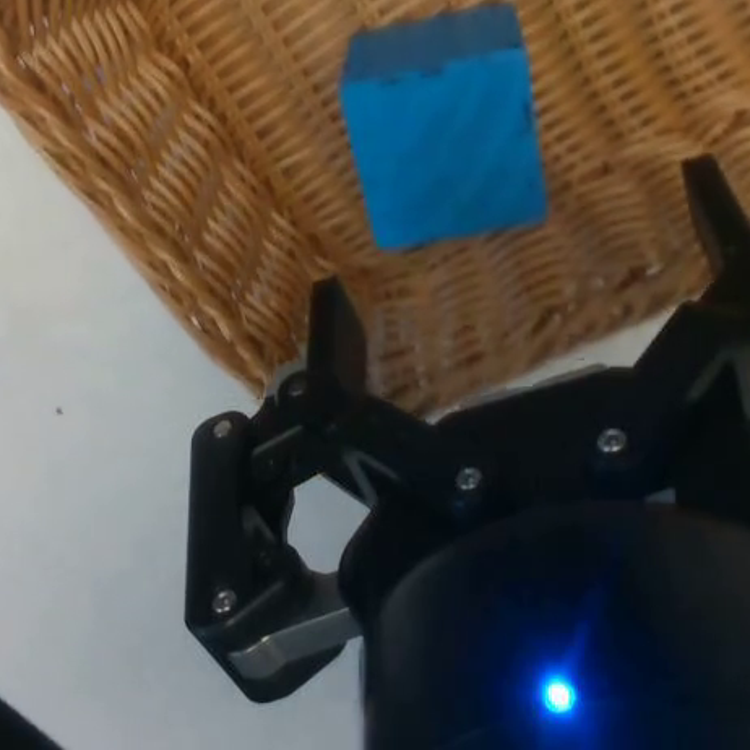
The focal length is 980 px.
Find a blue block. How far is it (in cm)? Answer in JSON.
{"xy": [445, 125], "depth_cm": 25.9}
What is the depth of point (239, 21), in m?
0.302
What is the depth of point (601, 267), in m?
0.299
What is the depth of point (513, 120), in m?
0.257
